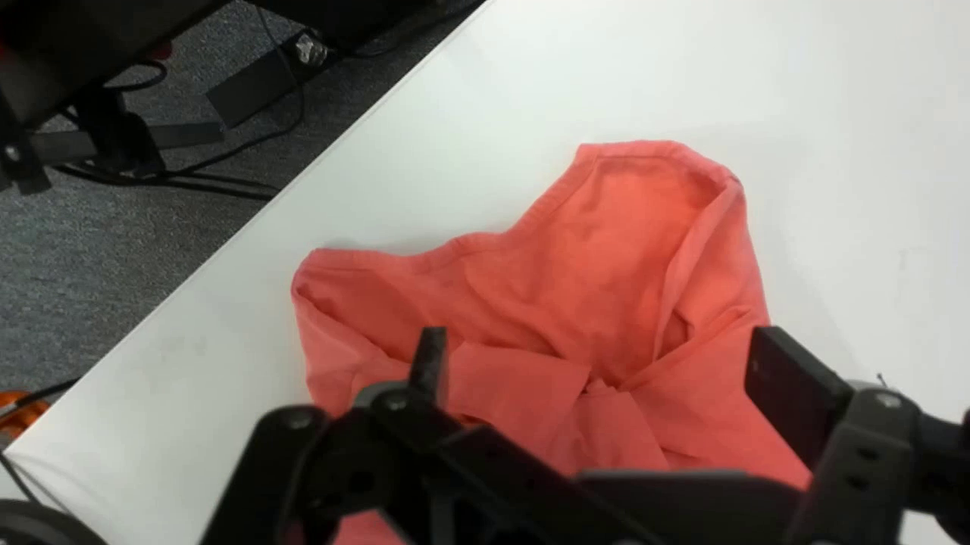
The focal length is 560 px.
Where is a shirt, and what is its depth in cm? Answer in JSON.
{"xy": [561, 279], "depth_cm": 35.3}
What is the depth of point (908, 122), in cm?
32.0
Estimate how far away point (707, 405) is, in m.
0.36
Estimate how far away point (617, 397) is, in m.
0.35
